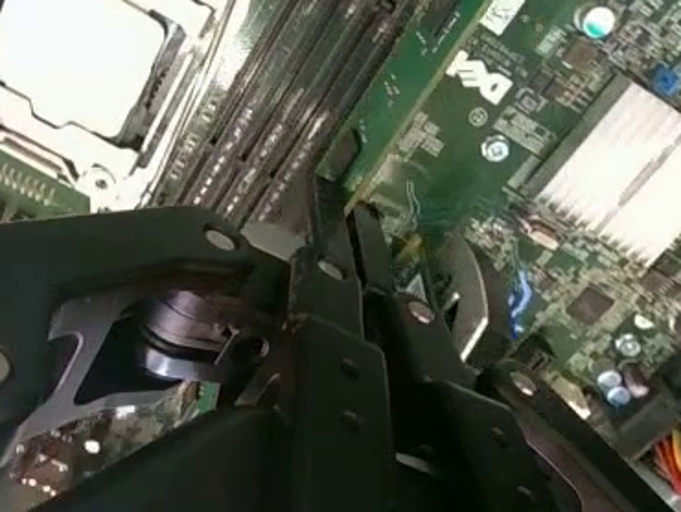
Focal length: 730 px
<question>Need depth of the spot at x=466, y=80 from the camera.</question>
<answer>I'd estimate 21.3 centimeters.</answer>
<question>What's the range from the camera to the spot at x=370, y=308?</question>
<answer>About 13.6 centimeters from the camera.</answer>
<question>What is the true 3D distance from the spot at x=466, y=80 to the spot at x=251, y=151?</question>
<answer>Just about 6.6 centimeters.</answer>
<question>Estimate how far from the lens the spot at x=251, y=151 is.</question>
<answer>Estimated at 22.0 centimeters.</answer>
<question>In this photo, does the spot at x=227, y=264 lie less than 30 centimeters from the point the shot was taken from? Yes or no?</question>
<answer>Yes.</answer>
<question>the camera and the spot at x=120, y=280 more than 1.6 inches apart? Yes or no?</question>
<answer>Yes.</answer>
